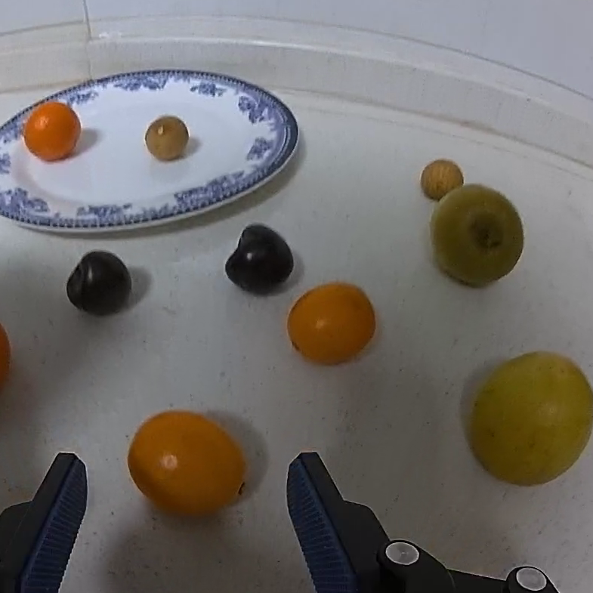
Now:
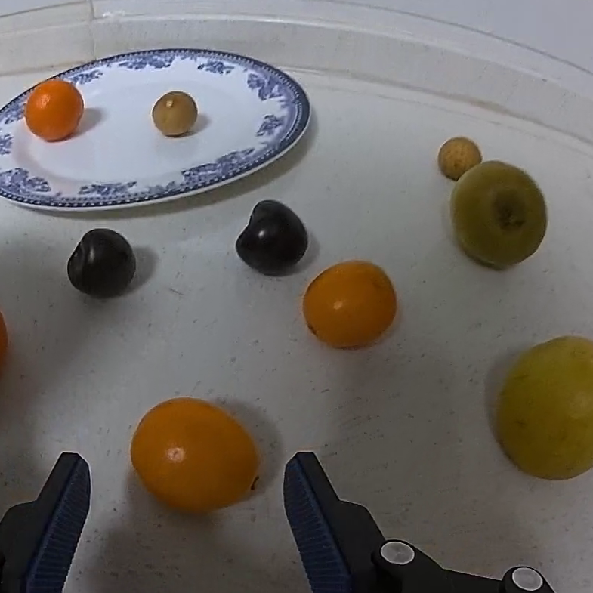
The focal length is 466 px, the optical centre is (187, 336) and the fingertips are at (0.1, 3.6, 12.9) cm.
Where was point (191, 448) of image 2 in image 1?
[184, 456]
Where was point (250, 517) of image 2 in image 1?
[238, 520]
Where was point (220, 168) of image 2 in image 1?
[211, 192]
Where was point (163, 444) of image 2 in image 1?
[158, 452]
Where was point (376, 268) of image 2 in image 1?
[356, 289]
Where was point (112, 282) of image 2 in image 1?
[110, 300]
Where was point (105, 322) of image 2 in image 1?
[103, 338]
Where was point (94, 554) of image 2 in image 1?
[93, 555]
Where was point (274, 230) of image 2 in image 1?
[262, 253]
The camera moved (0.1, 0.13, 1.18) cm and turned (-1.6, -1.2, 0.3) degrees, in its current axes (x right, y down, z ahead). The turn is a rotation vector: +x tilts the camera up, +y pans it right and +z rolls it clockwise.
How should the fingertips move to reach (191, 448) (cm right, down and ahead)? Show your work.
Match in image 1: (184, 456)
Lens distortion: small
Without the rotation = (184, 456) rotated by (1.6, 1.2, -0.3) degrees = (194, 442)
Shift in y = 442 − 448 = -6 px, too small to triangulate
Depth by eye ≈ 12.1 cm
Right of the camera = (x − centre x) × depth / focal length = (191 − 187) × 12.1 / 466 = 0.1 cm
Down from the camera = (y − centre y) × depth / focal length = (448 − 336) × 12.1 / 466 = 2.9 cm
Offset = (right, down, depth) − fingertips = (0.1, 2.9, 12.1) − (0.1, 3.6, 12.9) = (0.0, -0.7, -0.8) cm
Would the fingertips close on that exact spot? yes
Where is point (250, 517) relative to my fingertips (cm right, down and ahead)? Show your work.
Match in image 1: (238, 520)
Lens distortion: too large to triangulate
Depth by eye ≈ 13.5 cm
Right of the camera ≈ 1.9 cm
Down from the camera ≈ 5.6 cm
Offset = (right, down, depth) − fingertips = (1.9, 5.6, 13.5) − (0.1, 3.6, 12.9) = (1.8, 2.0, 0.6) cm
Would the fingertips close on that exact spot? no
